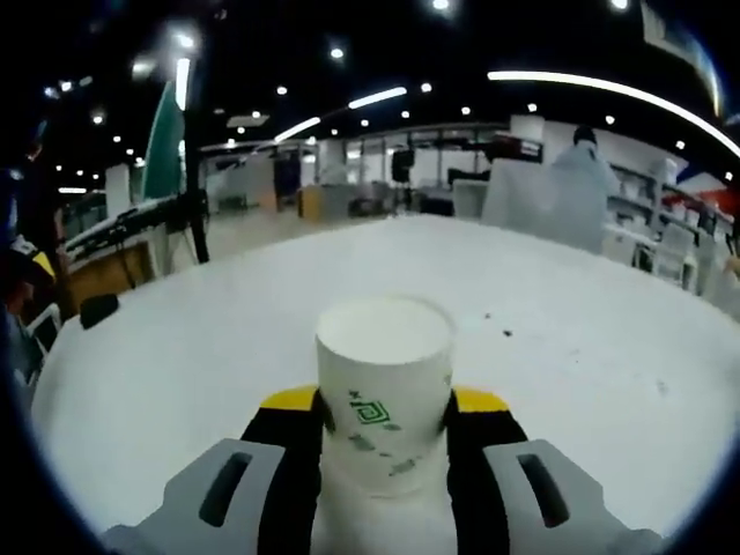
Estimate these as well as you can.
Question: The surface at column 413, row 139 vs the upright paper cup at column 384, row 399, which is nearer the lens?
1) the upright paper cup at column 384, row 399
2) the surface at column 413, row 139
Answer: 1)

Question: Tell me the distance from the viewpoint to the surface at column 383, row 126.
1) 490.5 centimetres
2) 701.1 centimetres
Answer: 1)

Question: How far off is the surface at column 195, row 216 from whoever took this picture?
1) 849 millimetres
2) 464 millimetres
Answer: 2)

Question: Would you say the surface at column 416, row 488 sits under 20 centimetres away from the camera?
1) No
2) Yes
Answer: 2)

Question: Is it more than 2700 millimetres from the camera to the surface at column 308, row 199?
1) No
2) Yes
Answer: 2)

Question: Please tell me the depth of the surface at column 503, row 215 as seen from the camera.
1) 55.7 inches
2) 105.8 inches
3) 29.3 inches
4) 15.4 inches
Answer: 3)

